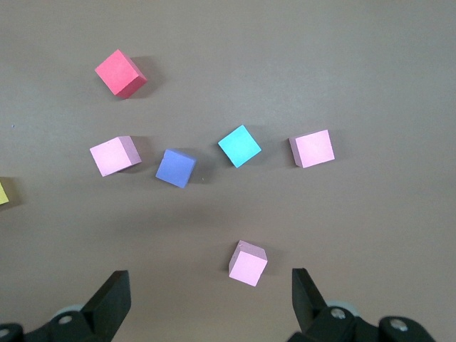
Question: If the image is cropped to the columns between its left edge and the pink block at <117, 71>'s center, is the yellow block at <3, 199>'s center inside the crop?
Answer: Yes

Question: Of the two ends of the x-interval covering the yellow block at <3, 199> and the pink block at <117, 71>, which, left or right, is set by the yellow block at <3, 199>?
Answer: Left

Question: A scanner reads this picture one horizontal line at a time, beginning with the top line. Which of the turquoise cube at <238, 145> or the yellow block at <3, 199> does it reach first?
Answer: The turquoise cube

